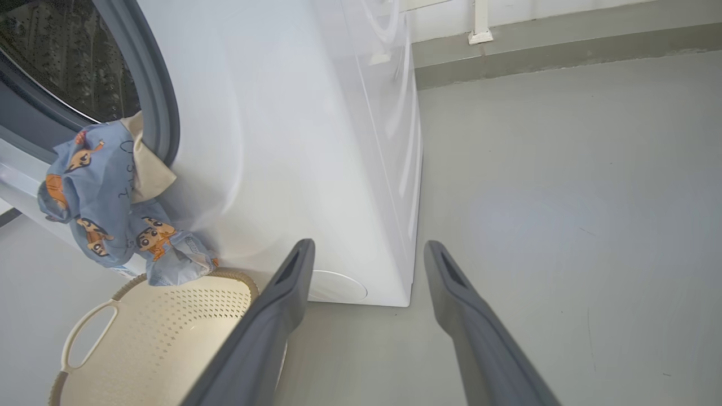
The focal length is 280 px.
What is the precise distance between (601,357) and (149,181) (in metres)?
0.538

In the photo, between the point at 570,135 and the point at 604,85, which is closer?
the point at 570,135

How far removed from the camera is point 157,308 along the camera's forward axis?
0.465 metres

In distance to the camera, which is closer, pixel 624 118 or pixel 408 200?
pixel 408 200

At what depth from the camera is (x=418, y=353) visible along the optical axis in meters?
0.375

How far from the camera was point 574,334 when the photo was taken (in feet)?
1.104

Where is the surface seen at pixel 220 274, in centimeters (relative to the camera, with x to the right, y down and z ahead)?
(-20.8, 10.9, 40.0)

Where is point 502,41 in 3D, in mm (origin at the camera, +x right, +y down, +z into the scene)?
(401, -456, 780)

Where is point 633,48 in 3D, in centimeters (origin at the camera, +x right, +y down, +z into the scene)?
(68.0, -38.1, 65.7)

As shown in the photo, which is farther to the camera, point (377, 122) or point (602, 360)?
point (602, 360)

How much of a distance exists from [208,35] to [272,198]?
0.449 feet

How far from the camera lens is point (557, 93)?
2.165 ft

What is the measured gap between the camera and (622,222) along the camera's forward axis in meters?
0.410

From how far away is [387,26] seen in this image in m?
0.302

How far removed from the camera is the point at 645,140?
0.496 meters

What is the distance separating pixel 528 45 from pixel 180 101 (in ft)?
2.774

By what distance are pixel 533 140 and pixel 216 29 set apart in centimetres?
61.6

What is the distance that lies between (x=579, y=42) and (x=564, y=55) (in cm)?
4.1

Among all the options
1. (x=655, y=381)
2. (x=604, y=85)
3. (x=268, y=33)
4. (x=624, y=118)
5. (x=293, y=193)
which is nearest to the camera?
(x=268, y=33)

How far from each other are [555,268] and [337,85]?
1.342ft

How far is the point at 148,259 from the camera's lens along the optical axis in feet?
0.999

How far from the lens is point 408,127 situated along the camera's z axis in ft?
1.422

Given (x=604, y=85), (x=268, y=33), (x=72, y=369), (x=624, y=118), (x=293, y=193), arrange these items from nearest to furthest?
(x=268, y=33) → (x=293, y=193) → (x=72, y=369) → (x=624, y=118) → (x=604, y=85)
